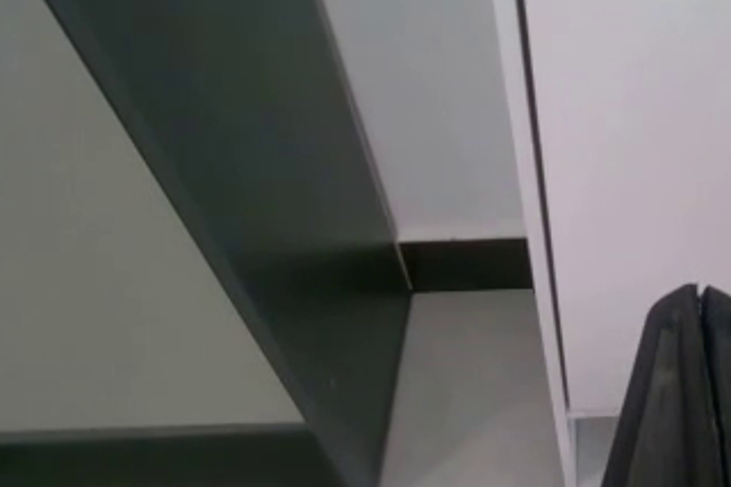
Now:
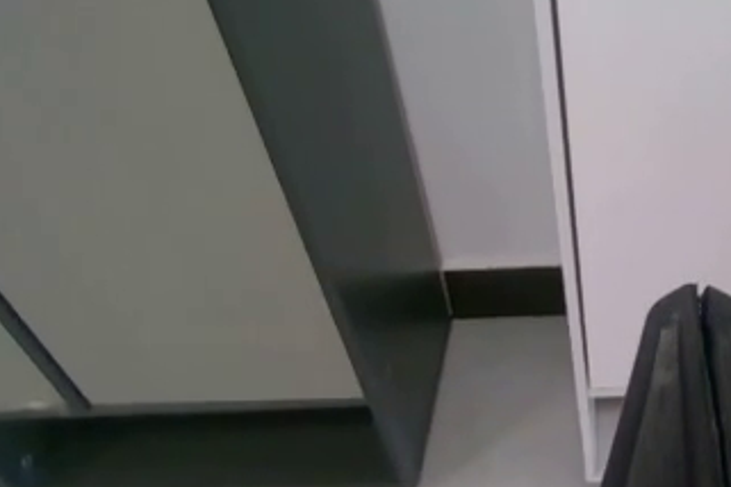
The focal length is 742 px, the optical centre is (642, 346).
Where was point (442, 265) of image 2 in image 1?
[398, 236]
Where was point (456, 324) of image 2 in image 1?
[418, 299]
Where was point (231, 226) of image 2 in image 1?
[116, 238]
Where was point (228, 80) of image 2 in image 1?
[82, 61]
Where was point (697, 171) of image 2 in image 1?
[707, 177]
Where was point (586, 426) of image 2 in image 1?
[566, 444]
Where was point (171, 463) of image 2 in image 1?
[91, 475]
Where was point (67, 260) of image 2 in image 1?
out of view
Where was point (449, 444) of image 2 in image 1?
[411, 447]
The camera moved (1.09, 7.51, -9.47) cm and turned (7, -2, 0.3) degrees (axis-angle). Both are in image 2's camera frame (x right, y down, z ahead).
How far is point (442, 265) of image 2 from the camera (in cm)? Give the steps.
Same point in image 1: (398, 236)
Lens distortion: small
Corrected for the turn = (398, 236) rotated by (-7, 2, -0.3) degrees = (428, 329)
Shift in y = 329 − 265 = 64 px
Pixels from centre = 329 − 346 = -17 px
Depth = (focal length × move down − pixels from centre × move ahead) / shift = (742 × 7.51 − (-17) × (-9.47)) / 64 = (5572.42 − 160.99) / 64 = 5411.43 / 64 = 84.6 cm
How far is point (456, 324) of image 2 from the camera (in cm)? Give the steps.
Same point in image 1: (418, 299)
Lens distortion: small
Corrected for the turn = (418, 299) rotated by (-7, 2, -0.3) degrees = (446, 391)
Shift in y = 391 − 324 = 67 px
Pixels from centre = 391 − 346 = 45 px
Depth = (focal length × move down − pixels from centre × move ahead) / shift = (742 × 7.51 − 45 × (-9.47)) / 67 = (5572.42 − (-426.15)) / 67 = 5998.57 / 67 = 89.5 cm
